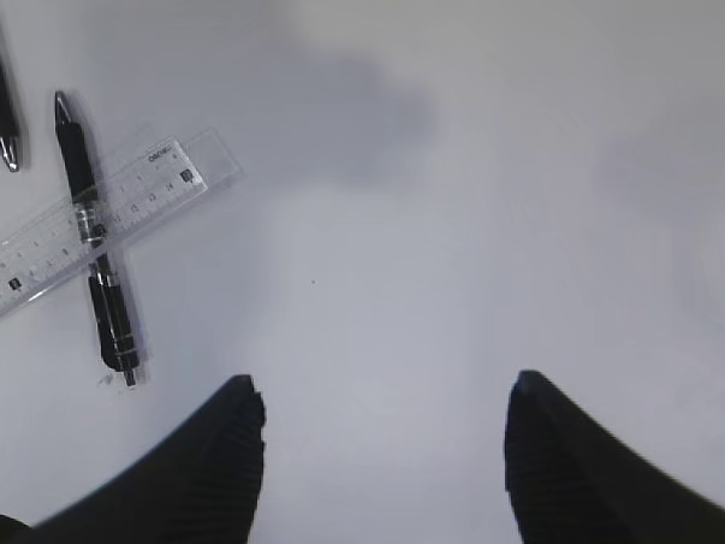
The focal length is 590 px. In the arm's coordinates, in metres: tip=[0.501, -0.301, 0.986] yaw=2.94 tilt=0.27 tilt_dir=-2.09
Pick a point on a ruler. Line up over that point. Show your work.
Ruler: pixel (43, 253)
Going straight down, the gripper lands at: (342, 250)
Error right in the image ≈ -0.145 m
Error up in the image ≈ 0.001 m
Image right, in the arm's axes = (cos(yaw), sin(yaw)) = (cos(2.94), sin(2.94)) = (-0.980, 0.200)
Image up, in the arm's axes = (-sin(yaw), cos(yaw)) = (-0.200, -0.980)
Move = error right × image right + error up × image up = -0.145 × (-0.980, 0.200) + 0.001 × (-0.200, -0.980) = (0.142, -0.030) m
New position = tip + move = (0.501, -0.301) + (0.142, -0.030) = (0.643, -0.331) m
Distance to move = √(0.142² + (-0.030)²) = 0.145 m
Lined up before the move (within 0.02 m)? 0.145 ≥ 0.02, so no
